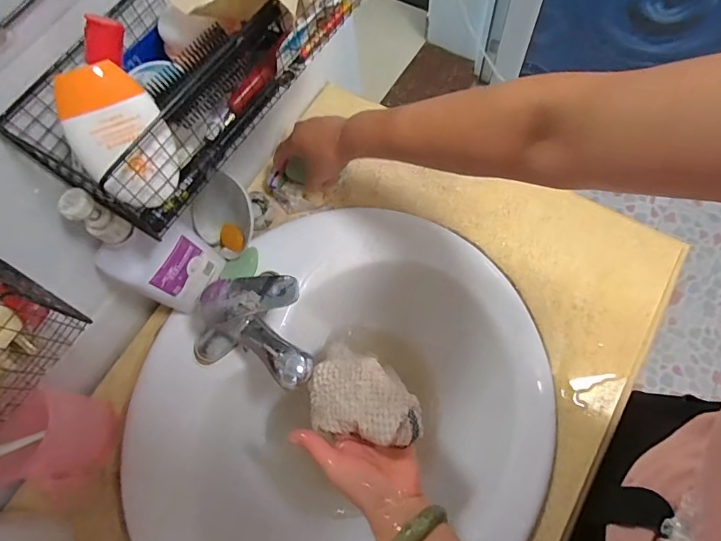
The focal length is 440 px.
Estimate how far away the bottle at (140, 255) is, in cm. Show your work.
Opposite edges: (58, 200), (215, 279)
Physical size ≈ 17.4 cm
Apparent size = √((215 - 58)² + (279 - 200)²) = 176 px
Distance from the camera = focal length × physical size / apparent size = 440 × 17.4 / 176 = 43.5 cm
